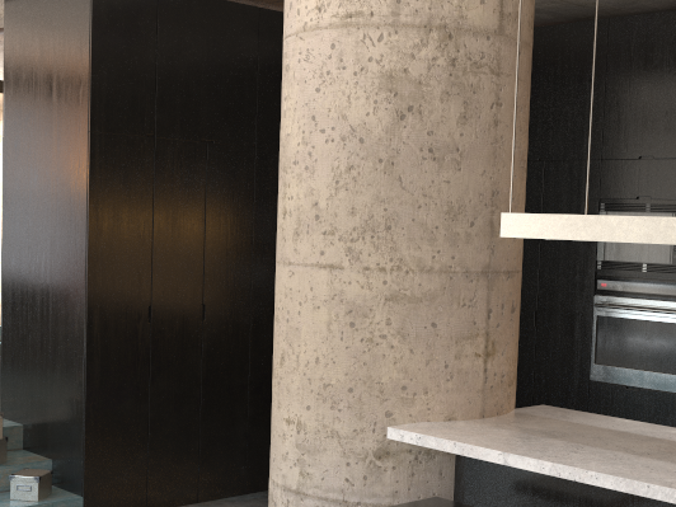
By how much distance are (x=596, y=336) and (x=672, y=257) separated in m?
0.71

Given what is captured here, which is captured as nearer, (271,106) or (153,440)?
(153,440)

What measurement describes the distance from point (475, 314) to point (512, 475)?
2.18 ft

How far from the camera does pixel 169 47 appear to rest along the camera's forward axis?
652cm

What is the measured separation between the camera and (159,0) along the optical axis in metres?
6.46

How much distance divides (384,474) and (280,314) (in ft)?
2.71

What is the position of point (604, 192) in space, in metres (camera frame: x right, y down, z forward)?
(1.62, -0.37, 6.85)

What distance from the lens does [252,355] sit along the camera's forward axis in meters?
7.03

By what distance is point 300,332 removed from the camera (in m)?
4.64

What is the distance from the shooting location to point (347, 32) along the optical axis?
177 inches

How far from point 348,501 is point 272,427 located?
22.2 inches

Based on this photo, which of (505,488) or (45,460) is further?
(45,460)

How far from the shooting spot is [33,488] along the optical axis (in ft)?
20.1

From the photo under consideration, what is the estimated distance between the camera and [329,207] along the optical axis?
4535 millimetres

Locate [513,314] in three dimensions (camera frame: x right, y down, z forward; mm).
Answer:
(745, 259, 4751)

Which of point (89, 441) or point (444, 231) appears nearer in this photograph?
point (444, 231)

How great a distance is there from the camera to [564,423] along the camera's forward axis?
454 cm

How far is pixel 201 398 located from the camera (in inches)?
267

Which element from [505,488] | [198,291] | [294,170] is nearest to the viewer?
[505,488]

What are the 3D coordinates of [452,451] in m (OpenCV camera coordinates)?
(0.42, 0.73, 4.09)

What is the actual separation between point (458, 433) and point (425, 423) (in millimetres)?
224

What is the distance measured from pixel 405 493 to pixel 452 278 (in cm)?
88

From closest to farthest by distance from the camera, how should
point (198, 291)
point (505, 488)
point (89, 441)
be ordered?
point (505, 488)
point (89, 441)
point (198, 291)
